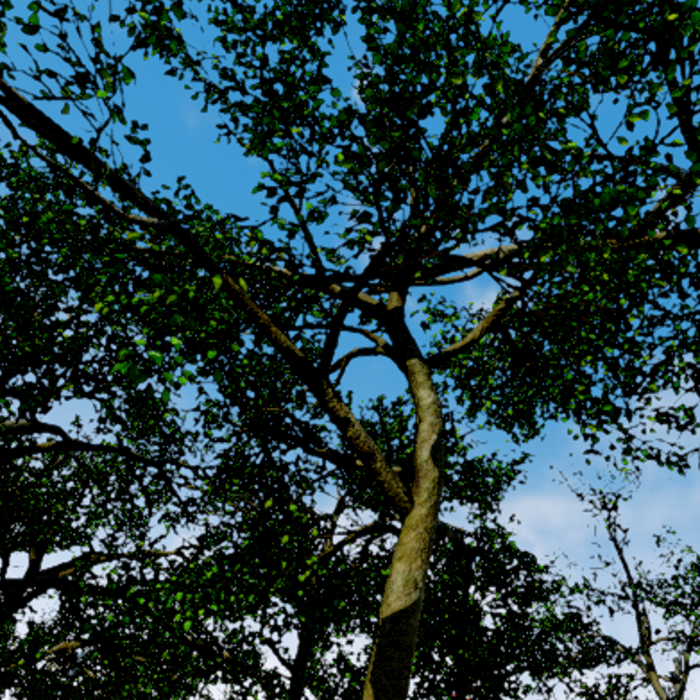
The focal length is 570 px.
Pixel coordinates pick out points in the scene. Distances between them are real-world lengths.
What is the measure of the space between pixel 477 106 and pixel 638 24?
26.7 feet

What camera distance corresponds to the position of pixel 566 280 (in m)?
13.0

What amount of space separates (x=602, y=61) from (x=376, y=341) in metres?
7.45

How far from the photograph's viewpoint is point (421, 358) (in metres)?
11.4

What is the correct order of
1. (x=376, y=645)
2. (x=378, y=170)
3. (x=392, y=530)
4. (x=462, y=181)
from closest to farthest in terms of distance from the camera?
(x=376, y=645)
(x=378, y=170)
(x=462, y=181)
(x=392, y=530)

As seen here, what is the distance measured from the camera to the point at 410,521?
882cm

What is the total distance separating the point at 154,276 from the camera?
9324 millimetres

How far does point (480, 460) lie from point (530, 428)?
1.98 metres

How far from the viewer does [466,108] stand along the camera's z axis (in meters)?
7.02

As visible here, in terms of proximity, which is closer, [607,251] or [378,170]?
[607,251]

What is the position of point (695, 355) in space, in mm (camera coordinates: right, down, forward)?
(8061, 166, 12755)

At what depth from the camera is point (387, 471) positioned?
30.5ft

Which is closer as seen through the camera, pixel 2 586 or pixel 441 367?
pixel 2 586

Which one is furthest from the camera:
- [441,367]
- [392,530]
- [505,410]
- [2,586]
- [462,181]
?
[441,367]

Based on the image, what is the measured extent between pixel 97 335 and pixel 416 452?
262 inches

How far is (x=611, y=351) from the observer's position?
42.1 ft

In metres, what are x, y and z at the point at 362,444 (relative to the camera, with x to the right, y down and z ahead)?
(0.26, 1.64, 9.53)

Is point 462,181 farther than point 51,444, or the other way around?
point 51,444

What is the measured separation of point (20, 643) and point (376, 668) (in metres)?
11.4

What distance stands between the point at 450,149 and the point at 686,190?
1354cm

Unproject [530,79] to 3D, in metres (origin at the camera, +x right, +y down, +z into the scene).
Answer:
(3.75, -5.40, 12.01)

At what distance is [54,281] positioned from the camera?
1018 cm

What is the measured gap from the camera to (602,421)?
11.7 metres
